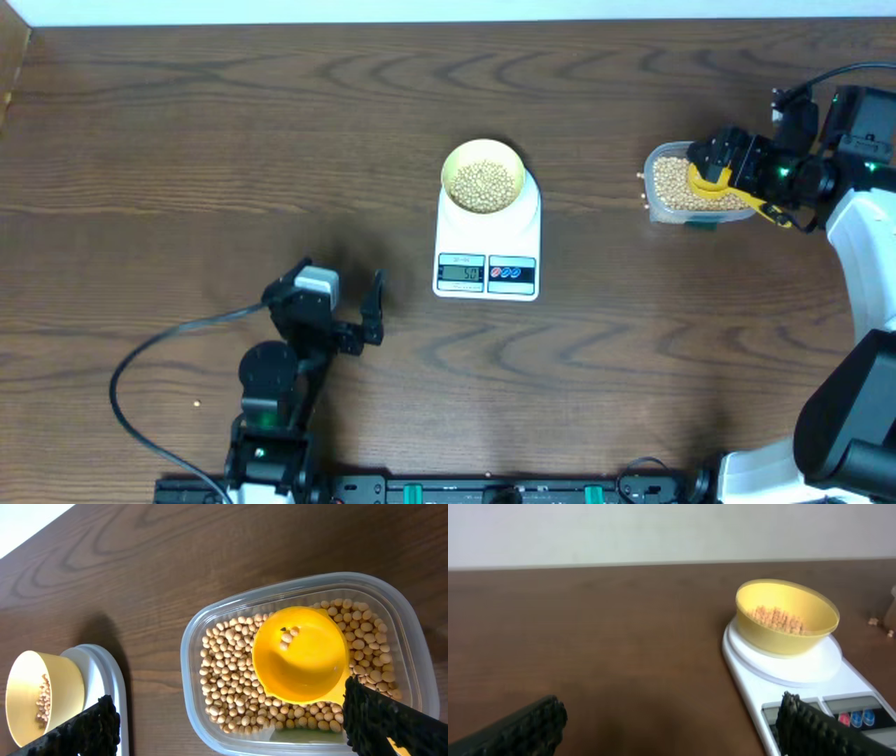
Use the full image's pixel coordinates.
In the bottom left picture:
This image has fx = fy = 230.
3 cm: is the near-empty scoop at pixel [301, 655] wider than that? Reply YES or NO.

YES

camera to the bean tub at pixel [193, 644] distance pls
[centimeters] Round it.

19 cm

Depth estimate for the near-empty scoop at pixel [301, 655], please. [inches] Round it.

7 in

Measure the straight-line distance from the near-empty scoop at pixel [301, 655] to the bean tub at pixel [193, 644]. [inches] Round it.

3 in

